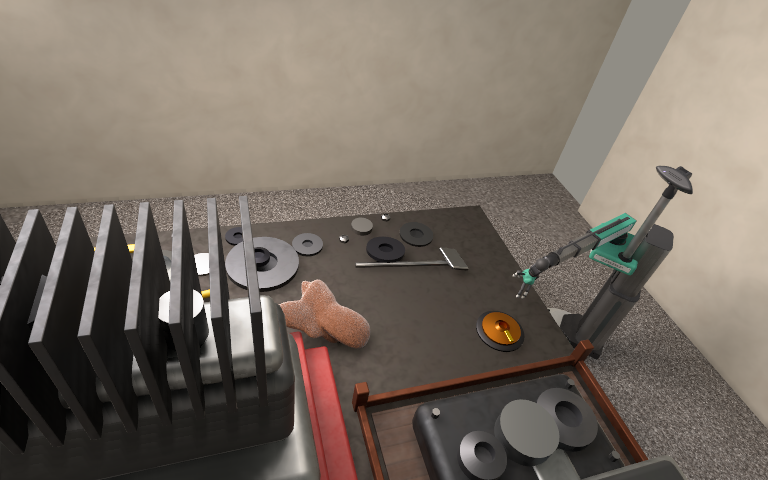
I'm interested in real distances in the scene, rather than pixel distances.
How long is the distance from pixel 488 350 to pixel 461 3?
2.90 m

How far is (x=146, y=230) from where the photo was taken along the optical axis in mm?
1173

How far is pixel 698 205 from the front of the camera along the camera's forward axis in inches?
149.81

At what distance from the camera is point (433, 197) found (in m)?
4.98

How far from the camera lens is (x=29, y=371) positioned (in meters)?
1.04

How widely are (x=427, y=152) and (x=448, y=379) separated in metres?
2.93

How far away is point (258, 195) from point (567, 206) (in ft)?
10.91

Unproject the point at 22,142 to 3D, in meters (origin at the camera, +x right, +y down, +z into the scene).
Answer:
(-2.862, -0.772, 3.709)

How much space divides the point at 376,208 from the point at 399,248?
1.64 metres

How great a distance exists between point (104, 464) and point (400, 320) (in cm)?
166.0

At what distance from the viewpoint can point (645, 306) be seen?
13.836ft

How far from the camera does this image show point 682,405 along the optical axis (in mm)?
3505

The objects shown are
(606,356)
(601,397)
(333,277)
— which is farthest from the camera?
(606,356)

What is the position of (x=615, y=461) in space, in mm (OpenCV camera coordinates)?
(1019, 975, 2061)

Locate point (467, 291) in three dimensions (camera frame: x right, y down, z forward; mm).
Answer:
(533, 329, 2988)

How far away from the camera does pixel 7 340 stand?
0.96m

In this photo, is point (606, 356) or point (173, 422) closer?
point (173, 422)

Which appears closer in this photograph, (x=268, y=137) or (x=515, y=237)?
(x=268, y=137)

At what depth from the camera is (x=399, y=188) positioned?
16.462ft

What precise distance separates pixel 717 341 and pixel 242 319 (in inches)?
155.12

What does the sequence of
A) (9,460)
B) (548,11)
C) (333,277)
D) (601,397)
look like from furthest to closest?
(548,11), (333,277), (601,397), (9,460)

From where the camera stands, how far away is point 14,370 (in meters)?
0.97

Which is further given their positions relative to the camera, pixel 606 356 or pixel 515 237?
pixel 515 237
